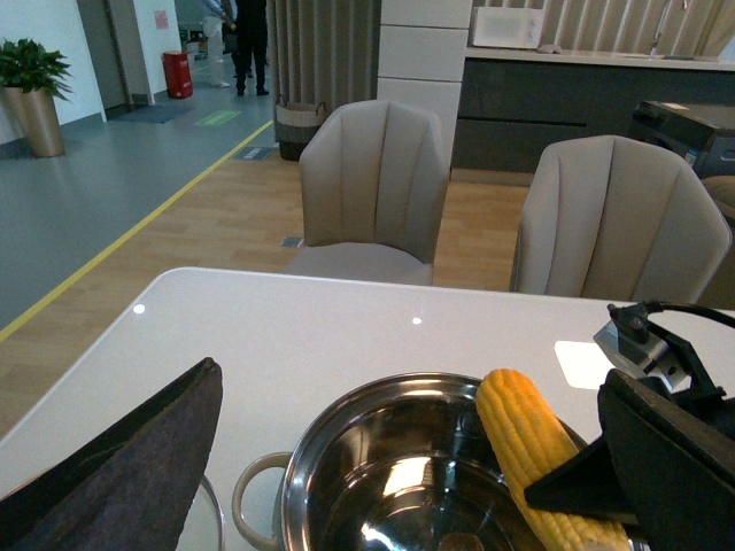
What depth would a depth sensor at the camera report for the point at <548, 347>?
26.7 inches.
Give the depth of the point at <362, 418> relative to the camera.
14.9 inches.
Checking: how far is the point at <89, 396> from my camera right now?
22.3 inches.
Give the depth of the point at <524, 288> relative to the camera.
44.6 inches.
Estimate the camera's range to the point at <386, 332>.
27.5 inches.
